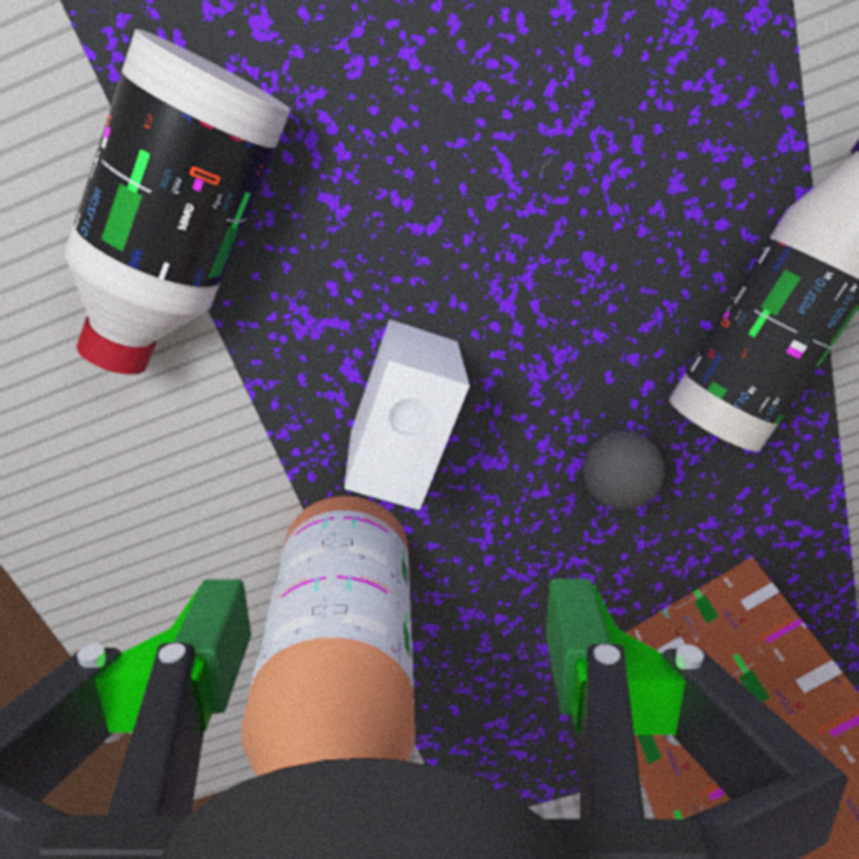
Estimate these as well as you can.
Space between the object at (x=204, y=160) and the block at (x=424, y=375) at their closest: 7.5 cm
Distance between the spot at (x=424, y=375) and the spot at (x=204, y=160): 11.5 cm
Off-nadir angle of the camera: 25 degrees
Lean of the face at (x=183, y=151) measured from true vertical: 81 degrees
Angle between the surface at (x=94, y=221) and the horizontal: 36 degrees
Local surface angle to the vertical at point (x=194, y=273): 43 degrees
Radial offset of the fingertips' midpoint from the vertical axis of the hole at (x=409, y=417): 2.2 cm
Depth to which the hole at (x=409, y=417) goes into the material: 0.4 cm
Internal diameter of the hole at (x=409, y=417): 1.7 cm
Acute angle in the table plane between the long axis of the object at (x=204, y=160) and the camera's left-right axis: 63 degrees
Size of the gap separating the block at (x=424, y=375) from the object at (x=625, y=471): 8.0 cm
